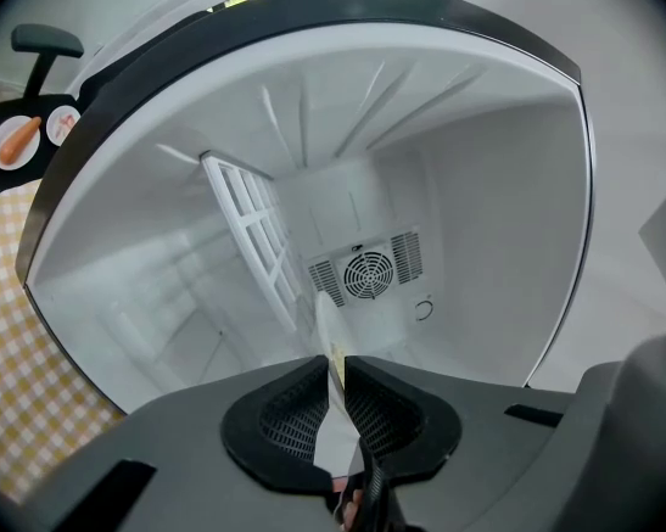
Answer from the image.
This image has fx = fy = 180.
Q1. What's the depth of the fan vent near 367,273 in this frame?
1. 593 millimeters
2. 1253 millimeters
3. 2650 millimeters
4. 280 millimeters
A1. 4.

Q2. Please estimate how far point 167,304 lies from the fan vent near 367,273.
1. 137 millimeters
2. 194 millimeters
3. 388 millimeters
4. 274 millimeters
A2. 4.

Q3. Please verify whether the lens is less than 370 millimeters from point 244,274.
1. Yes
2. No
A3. 1.

